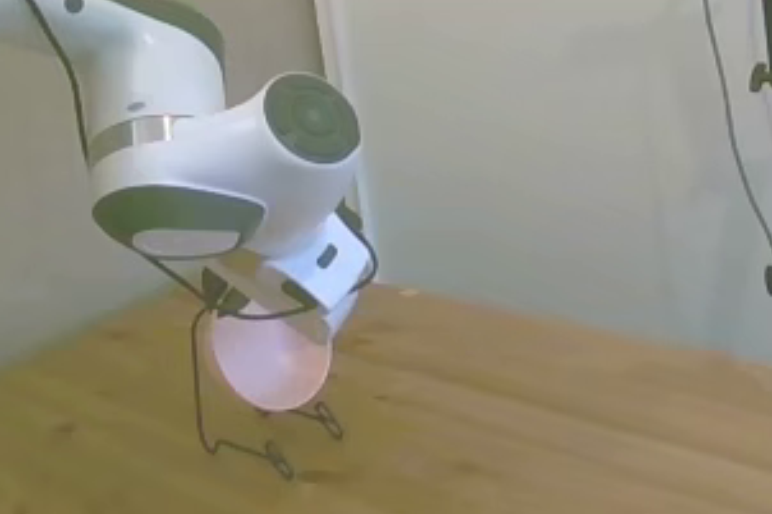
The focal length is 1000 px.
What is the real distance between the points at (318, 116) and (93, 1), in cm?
16.4
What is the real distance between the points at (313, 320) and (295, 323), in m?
0.025
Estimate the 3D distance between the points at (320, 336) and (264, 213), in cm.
18.6
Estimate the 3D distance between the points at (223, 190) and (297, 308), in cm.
19.6
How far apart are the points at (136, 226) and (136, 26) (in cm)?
13.6
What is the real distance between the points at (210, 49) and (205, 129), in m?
0.086
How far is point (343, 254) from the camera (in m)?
0.776
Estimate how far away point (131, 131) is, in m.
0.642
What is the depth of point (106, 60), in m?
0.673
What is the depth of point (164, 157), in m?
0.633
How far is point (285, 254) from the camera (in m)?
0.737
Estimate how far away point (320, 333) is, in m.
0.813
